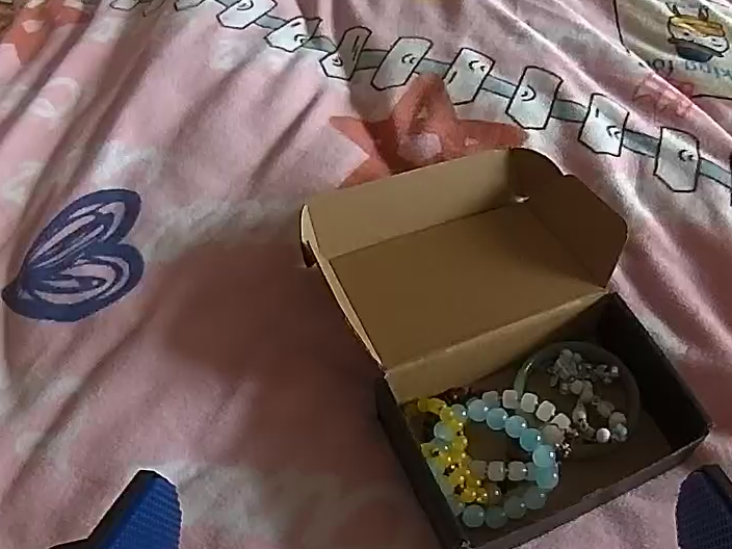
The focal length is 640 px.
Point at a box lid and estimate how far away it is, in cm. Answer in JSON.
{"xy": [437, 258], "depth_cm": 38.7}
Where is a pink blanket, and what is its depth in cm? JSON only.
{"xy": [50, 286], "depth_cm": 38.0}
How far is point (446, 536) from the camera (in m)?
0.291
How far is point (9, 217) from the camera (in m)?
0.428
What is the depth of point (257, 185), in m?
0.438
